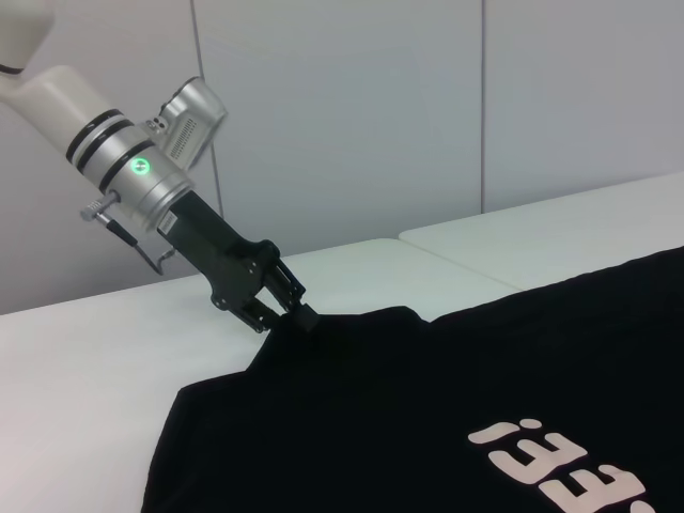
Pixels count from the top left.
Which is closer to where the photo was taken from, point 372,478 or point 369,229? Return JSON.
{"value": "point 372,478"}
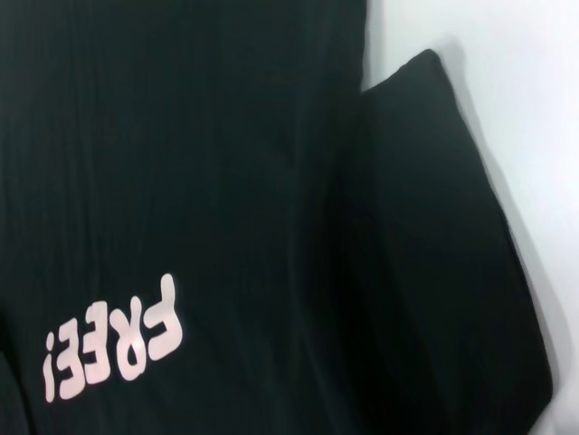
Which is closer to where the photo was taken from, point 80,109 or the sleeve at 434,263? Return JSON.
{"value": "sleeve at 434,263"}
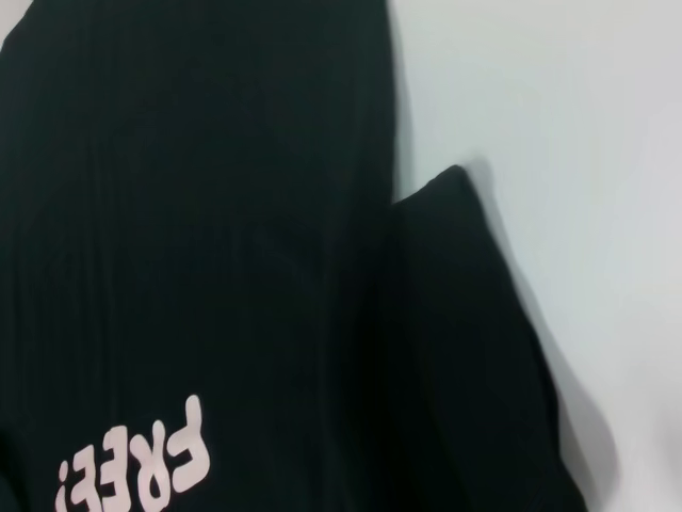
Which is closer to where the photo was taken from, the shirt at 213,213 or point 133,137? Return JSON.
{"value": "shirt at 213,213"}
